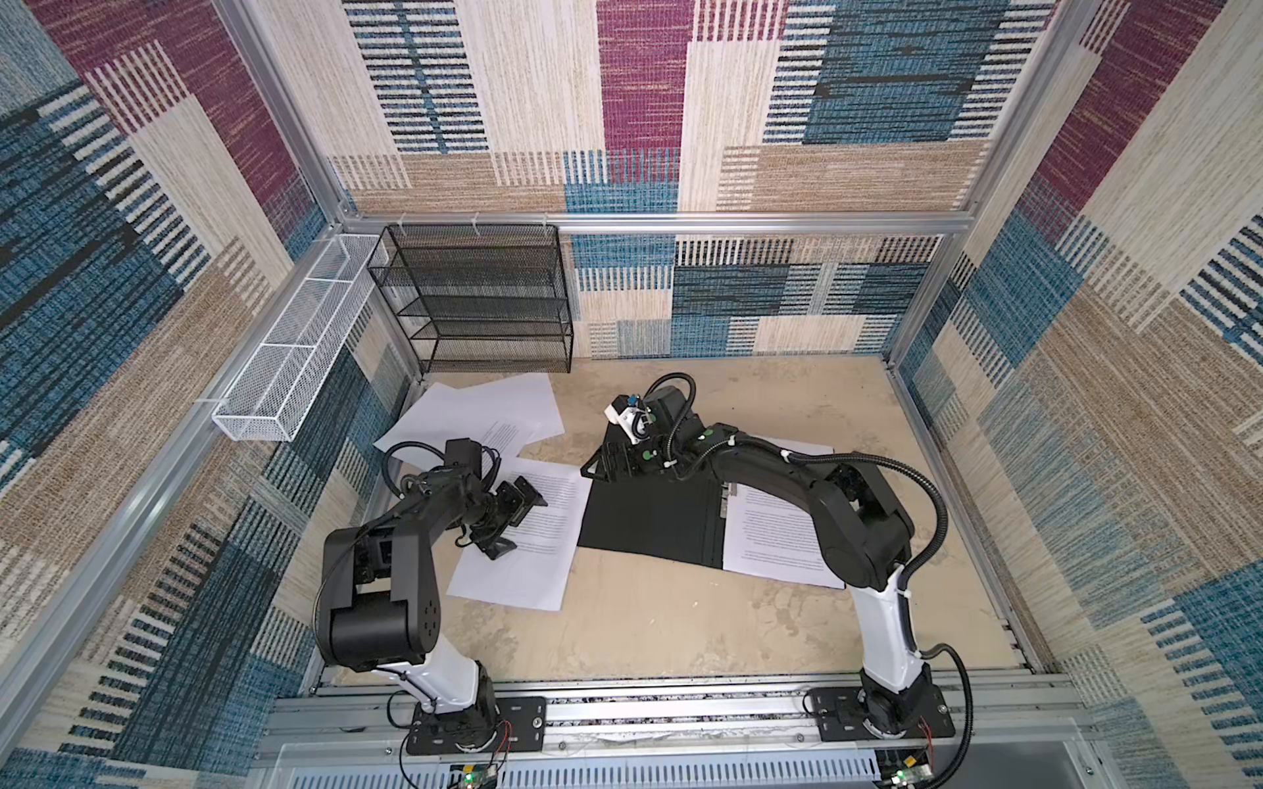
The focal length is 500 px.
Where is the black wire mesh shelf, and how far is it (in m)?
(466, 298), 1.121 m
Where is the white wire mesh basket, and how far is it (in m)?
(272, 399), 0.715 m
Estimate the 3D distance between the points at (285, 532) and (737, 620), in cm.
75.9
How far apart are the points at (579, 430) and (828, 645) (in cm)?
62.4
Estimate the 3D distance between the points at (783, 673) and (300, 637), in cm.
80.7
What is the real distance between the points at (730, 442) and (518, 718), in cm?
52.3
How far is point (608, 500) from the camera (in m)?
0.987
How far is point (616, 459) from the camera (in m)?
0.828
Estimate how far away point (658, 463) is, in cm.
82.1
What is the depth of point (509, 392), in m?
1.192
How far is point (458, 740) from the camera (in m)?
0.686
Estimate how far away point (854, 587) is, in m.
0.584
